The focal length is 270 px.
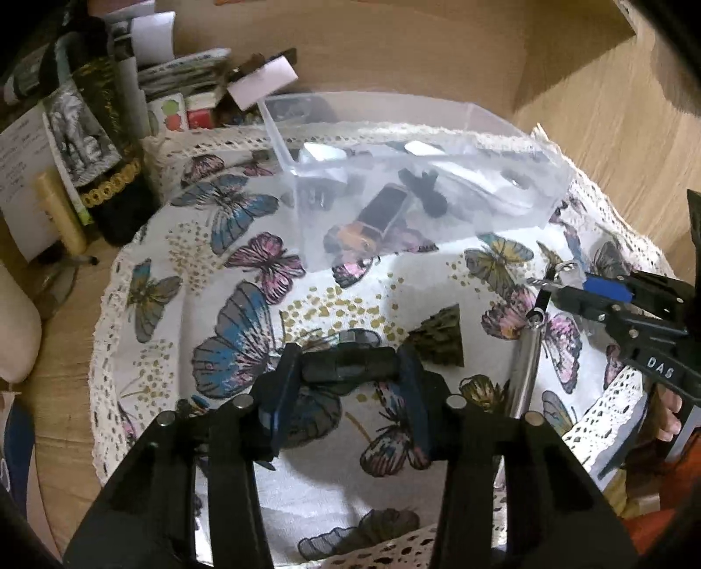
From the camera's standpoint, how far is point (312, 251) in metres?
0.153

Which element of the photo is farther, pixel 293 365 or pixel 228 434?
pixel 293 365

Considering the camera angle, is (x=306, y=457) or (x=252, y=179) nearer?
(x=306, y=457)

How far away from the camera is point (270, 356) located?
5.16 inches

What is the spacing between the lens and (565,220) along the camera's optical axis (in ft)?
0.797

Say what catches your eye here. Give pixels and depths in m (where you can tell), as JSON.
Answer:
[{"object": "clear plastic bin", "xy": [420, 174]}, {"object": "small dark pyramid", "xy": [440, 337], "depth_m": 0.143}, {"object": "toy car", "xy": [373, 218], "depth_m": 0.148}, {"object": "silver metal tube", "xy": [525, 372], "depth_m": 0.121}]

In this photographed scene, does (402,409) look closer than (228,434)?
No

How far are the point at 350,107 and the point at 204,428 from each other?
282 mm

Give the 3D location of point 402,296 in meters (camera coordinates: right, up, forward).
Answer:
(0.032, -0.007, 0.159)

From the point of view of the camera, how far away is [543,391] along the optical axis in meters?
0.122

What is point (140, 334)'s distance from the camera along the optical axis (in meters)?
0.125

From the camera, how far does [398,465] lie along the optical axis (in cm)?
10.1

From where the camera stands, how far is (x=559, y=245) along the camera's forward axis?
21.1 centimetres

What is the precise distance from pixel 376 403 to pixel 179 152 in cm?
27.6

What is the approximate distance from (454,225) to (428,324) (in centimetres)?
7.8

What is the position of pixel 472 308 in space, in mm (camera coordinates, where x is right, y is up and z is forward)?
(78, -15, 157)

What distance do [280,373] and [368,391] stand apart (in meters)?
0.050

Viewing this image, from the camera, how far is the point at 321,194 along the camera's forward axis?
0.124 m
